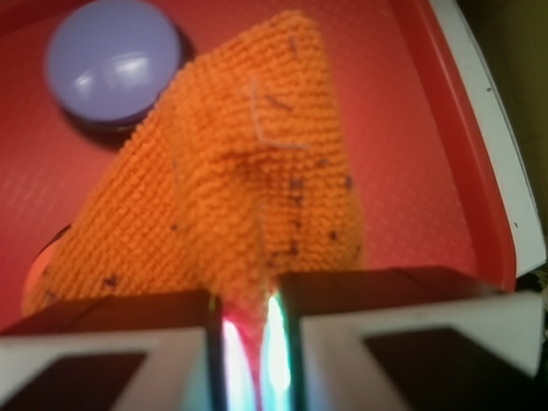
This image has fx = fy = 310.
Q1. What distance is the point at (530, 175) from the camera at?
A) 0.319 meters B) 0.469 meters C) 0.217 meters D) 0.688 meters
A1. C

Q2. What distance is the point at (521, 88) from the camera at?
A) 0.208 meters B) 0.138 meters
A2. A

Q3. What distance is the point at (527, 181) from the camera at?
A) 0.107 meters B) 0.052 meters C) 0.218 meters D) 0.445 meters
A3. C

